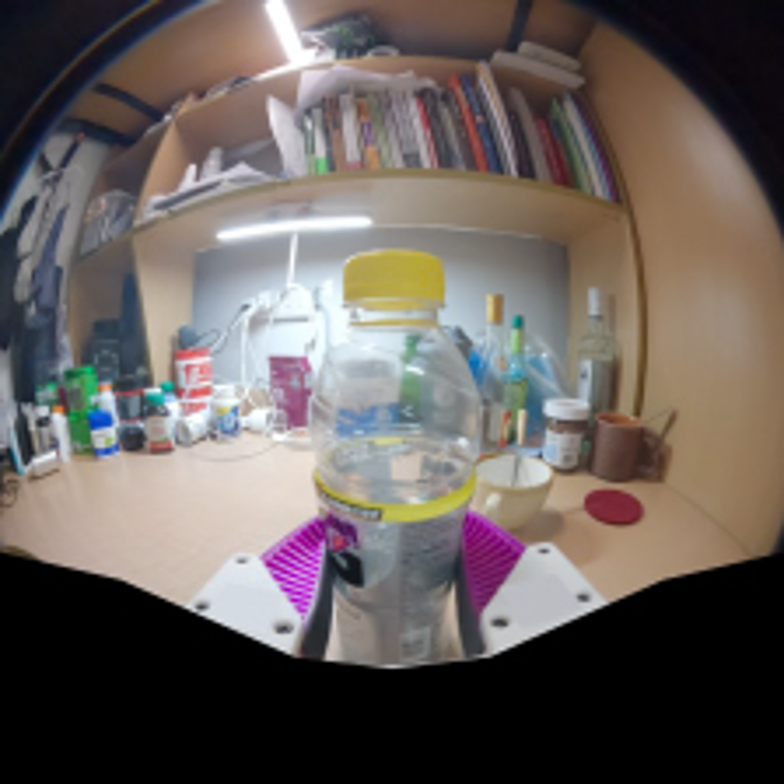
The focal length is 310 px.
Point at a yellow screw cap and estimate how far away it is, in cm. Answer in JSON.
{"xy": [376, 278], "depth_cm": 9.3}
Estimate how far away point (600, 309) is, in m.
0.473
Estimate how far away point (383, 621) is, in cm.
10.1
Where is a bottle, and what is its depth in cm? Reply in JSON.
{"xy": [397, 404], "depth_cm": 8.8}
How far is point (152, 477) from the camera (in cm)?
35.4
